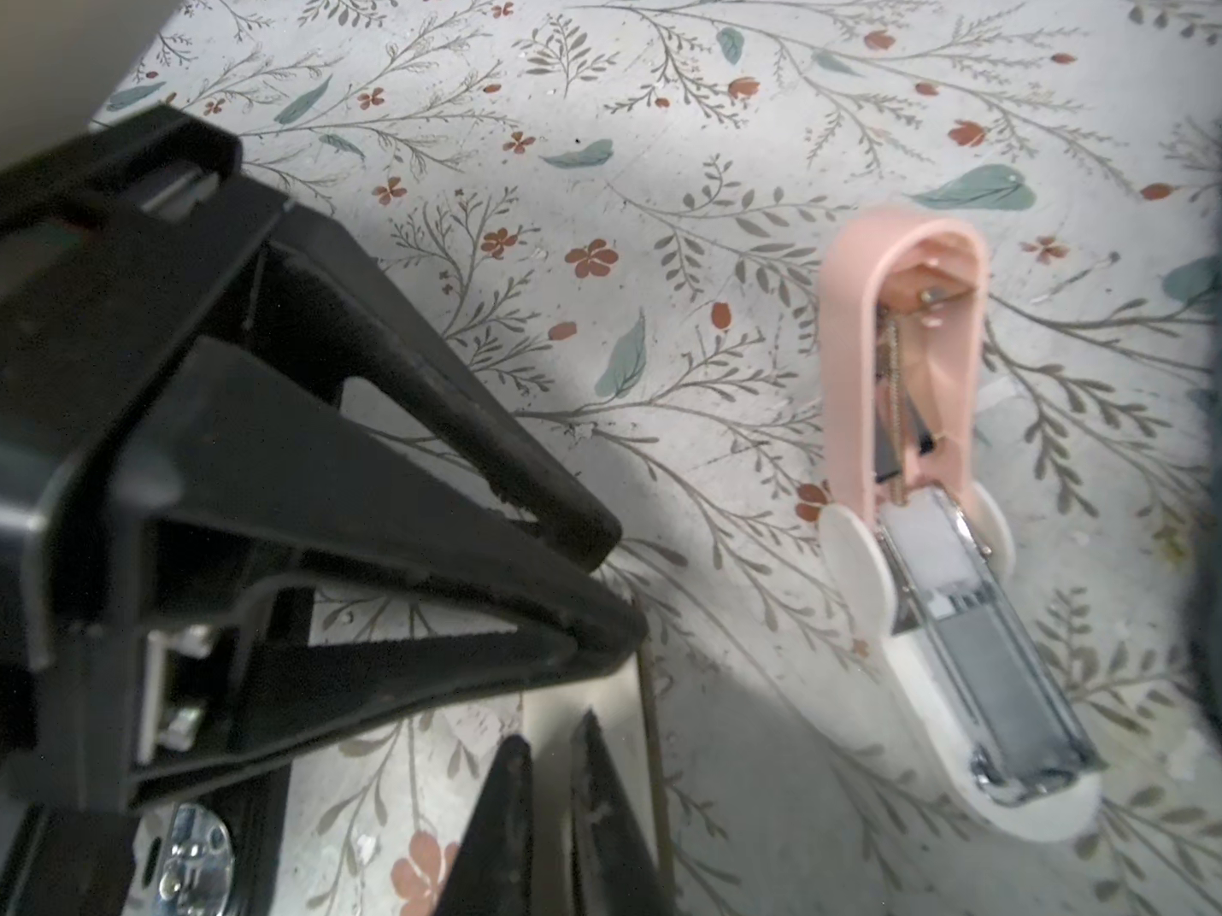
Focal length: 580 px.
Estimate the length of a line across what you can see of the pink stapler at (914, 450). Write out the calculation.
Physical size ≈ 10.9 cm
Opposite edges: (861, 214), (1001, 830)
Size in the image = √((1001 − 861)² + (830 − 214)²) = 632 px
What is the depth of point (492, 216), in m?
0.21
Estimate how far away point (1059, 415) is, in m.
0.14
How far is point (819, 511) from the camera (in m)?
0.15
